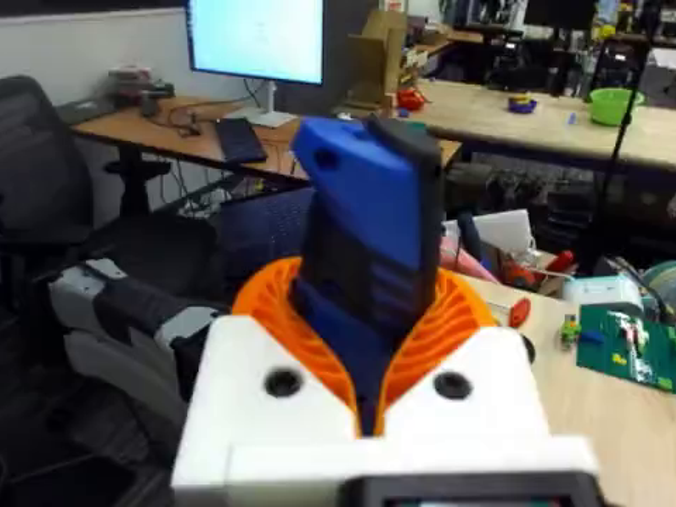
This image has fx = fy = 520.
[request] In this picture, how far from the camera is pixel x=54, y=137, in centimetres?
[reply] 177.0 cm.
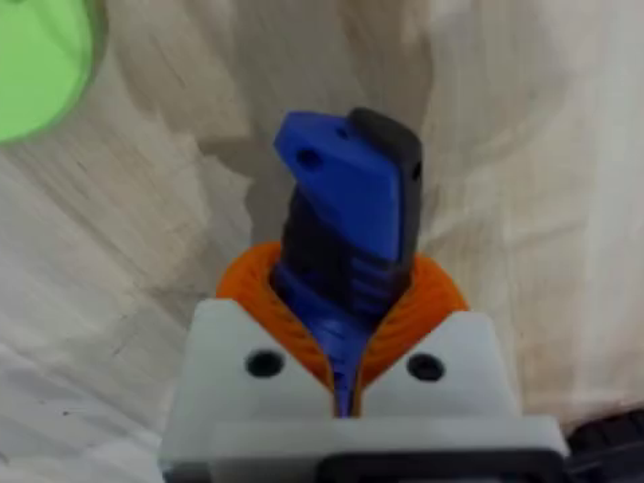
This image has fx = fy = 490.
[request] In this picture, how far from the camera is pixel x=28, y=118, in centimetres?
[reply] 15.6 cm.
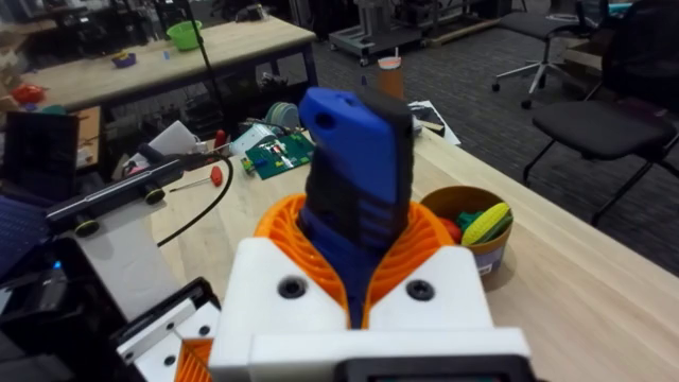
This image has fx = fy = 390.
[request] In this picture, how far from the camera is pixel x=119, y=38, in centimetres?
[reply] 264.6 cm.
